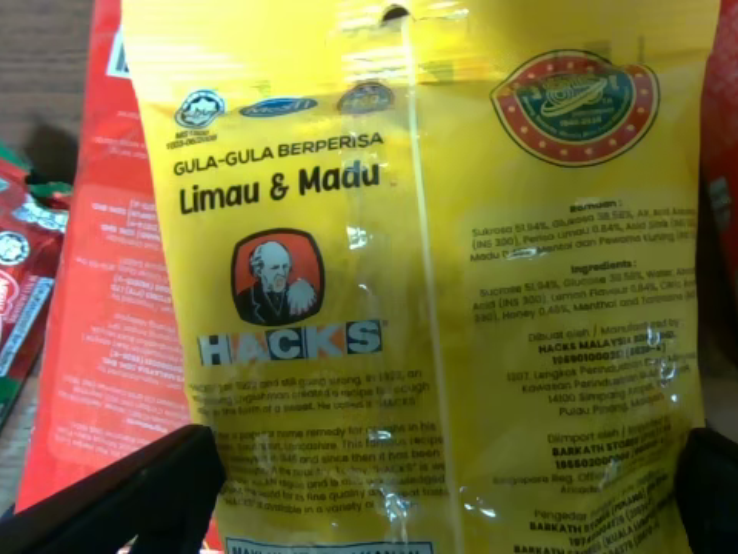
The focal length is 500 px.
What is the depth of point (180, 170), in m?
0.089
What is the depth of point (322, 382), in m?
0.085
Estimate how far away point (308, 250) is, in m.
0.085
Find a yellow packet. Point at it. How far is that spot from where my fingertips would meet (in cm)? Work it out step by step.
Where the fingertips would meet: at (438, 454), depth ≈ 9.5 cm
Yellow packet: at (428, 174), depth ≈ 8.5 cm
Ahead = object depth − fingertip depth = 8.5 − 9.5 = -1.0 cm
Right of the fingertips ≈ -0.2 cm
Down from the fingertips ≈ -5.1 cm
Straight-line distance = √(ahead² + right² + down²) = √((-1.0)² + (-0.2)² + (-5.1)²) = 5.2 cm
